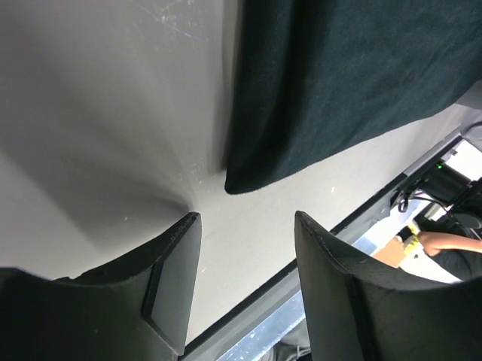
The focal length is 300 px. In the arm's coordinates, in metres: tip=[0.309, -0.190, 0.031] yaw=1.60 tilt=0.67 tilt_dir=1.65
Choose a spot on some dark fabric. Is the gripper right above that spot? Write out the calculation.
Dark fabric: pixel (335, 73)
Going straight down, the gripper lands at: (223, 194)
Error right in the picture: about 0.047 m
Error up in the picture: about 0.063 m
Picture right, in the arm's axes = (cos(yaw), sin(yaw)) = (cos(1.60), sin(1.60)) = (-0.029, 1.000)
Picture up, in the arm's axes = (-sin(yaw), cos(yaw)) = (-1.000, -0.029)
Move = error right * picture right + error up * picture up = 0.047 * (-0.029, 1.000) + 0.063 * (-1.000, -0.029) = (-0.064, 0.045) m
Goal = tip + move = (0.309, -0.190) + (-0.064, 0.045) = (0.245, -0.145) m
Length of the move = sqrt((-0.064)^2 + 0.045^2) = 0.078 m
Lined up (within 0.02 m)? 0.078 >= 0.02, so no
